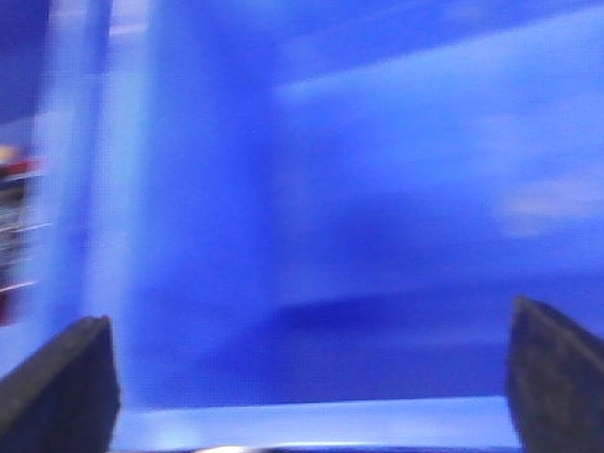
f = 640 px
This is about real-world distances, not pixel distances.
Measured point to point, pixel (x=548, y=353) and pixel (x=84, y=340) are 2.8 inches apart.
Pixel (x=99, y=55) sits 15.0 inches from the camera.
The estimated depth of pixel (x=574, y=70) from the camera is 15.4 inches.
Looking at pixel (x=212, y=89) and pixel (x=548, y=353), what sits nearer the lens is pixel (x=548, y=353).
